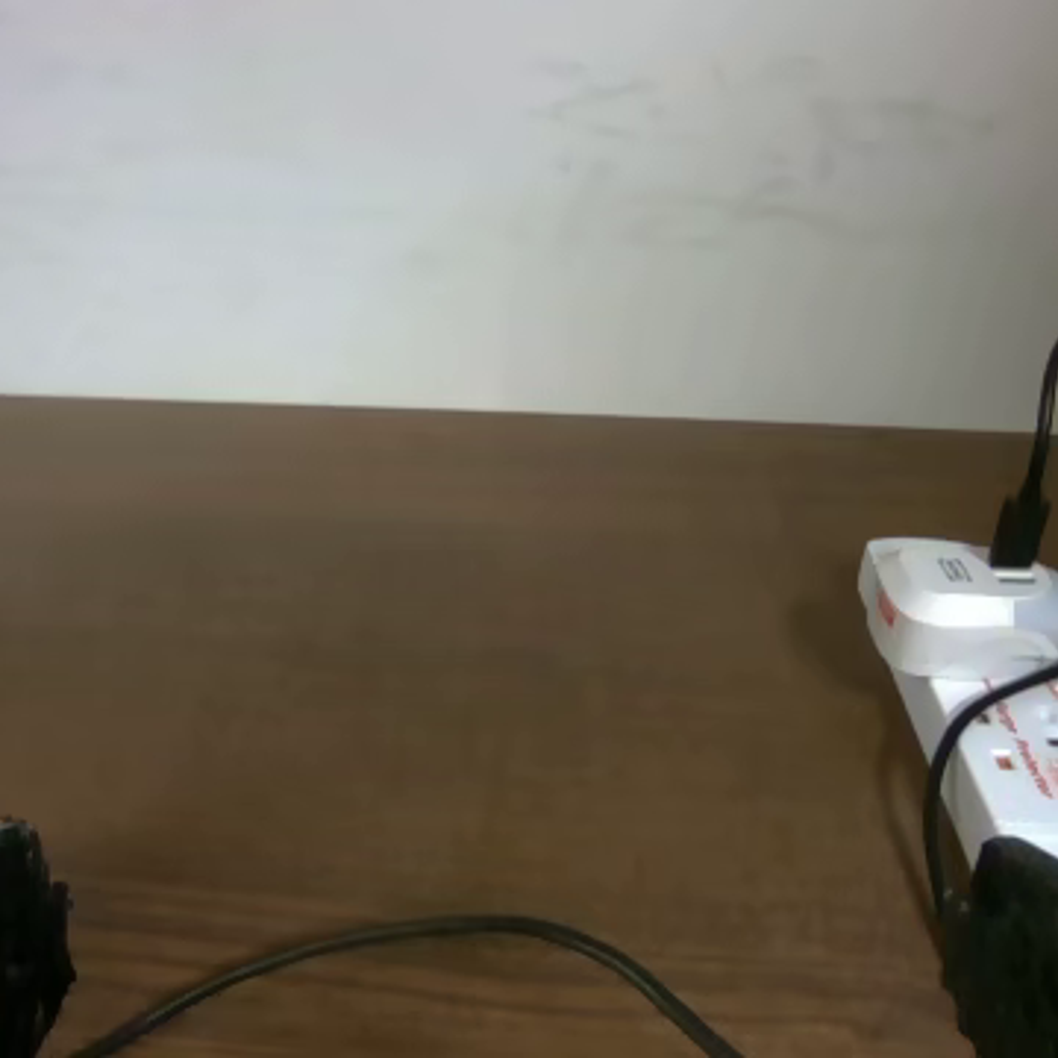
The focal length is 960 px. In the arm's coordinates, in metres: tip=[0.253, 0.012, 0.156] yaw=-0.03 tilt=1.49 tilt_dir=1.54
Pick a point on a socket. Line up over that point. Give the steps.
Socket: pixel (1053, 747)
Where the gripper would land: below the picture
Error right in the picture ≈ 0.180 m
Error up in the picture ≈ 0.175 m
Picture right, in the arm's axes = (cos(yaw), sin(yaw)) = (cos(-0.03), sin(-0.03)) = (1.000, -0.030)
Picture up, in the arm's axes = (-sin(yaw), cos(yaw)) = (0.030, 1.000)
Move = error right · picture right + error up · picture up = 0.180 · (1.000, -0.030) + 0.175 · (0.030, 1.000) = (0.185, 0.170) m
Target = tip + move = (0.253, 0.012) + (0.185, 0.170) = (0.438, 0.182) m
Distance to move = √(0.185² + 0.170²) = 0.251 m
Already lined up (within 0.02 m)? 0.251 ≥ 0.02, so no
